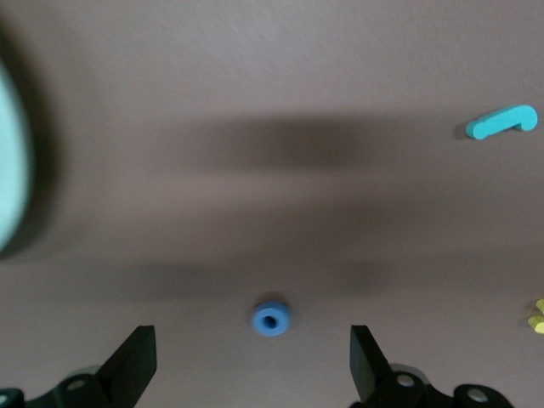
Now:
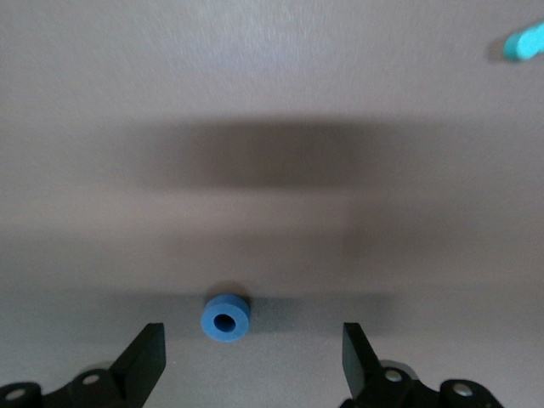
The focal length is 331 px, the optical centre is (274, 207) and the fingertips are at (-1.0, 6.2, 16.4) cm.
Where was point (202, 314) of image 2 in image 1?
[253, 315]
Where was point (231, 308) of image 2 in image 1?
[274, 311]
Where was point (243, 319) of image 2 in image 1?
[283, 319]
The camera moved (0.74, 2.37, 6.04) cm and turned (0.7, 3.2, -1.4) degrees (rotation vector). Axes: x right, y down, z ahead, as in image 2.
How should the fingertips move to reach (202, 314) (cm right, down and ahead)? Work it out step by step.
Match in image 1: (253, 315)
Lens distortion: small
Without the rotation = (253, 315) rotated by (-0.7, -3.2, 1.4) degrees = (232, 319)
Parallax in x = 232 - 202 = 30 px
Pixels from centre = 232 - 274 = -42 px
Depth = (focal length * move right - pixels from centre * move ahead) / parallax = (331 * 0.74 - (-42) * 6.04) / 30 = (244.94 - (-253.68)) / 30 = 498.62 / 30 = 16.6 cm
Right of the camera = (x - centre x) * depth / focal length = (202 - 274) * 16.6 / 331 = -3.6 cm
Down from the camera = (y - centre y) * depth / focal length = (314 - 207) * 16.6 / 331 = 5.4 cm
From the fingertips = (right, down, depth) - fingertips = (-3.6, 5.4, 16.6) - (-1.0, 6.2, 16.4) = (-2.6, -0.8, 0.2) cm
Between the fingers? maybe
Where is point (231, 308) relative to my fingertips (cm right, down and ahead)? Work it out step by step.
Match in image 1: (274, 311)
Lens distortion: small
Without the rotation = (274, 311) rotated by (-0.7, -3.2, 1.4) degrees = (253, 315)
Parallax in x = 253 - 231 = 22 px
Pixels from centre = 253 - 274 = -21 px
Depth = (focal length * move right - pixels from centre * move ahead) / parallax = (331 * 0.74 - (-21) * 6.04) / 22 = (244.94 - (-126.84)) / 22 = 371.78 / 22 = 16.9 cm
Right of the camera = (x - centre x) * depth / focal length = (231 - 274) * 16.9 / 331 = -2.2 cm
Down from the camera = (y - centre y) * depth / focal length = (308 - 207) * 16.9 / 331 = 5.2 cm
From the fingertips = (right, down, depth) - fingertips = (-2.2, 5.2, 16.9) - (-1.0, 6.2, 16.4) = (-1.2, -1.0, 0.5) cm
Between the fingers? maybe
